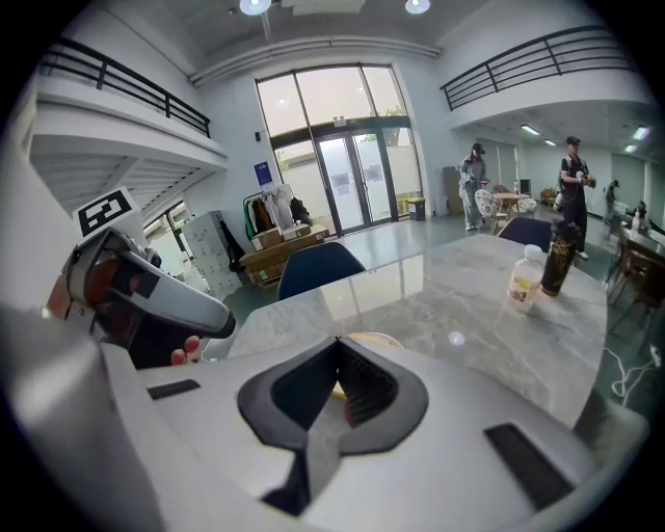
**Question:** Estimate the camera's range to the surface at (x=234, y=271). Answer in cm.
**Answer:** 304.4 cm from the camera.

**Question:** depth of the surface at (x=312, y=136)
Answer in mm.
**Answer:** It's 2959 mm away.

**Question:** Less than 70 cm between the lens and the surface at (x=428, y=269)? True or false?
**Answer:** True

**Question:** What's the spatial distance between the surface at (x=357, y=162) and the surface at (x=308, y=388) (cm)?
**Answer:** About 409.8 cm, straight-line.

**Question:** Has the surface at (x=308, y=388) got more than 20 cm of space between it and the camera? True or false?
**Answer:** False

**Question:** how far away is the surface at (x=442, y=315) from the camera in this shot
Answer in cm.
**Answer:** I'd estimate 33.1 cm.

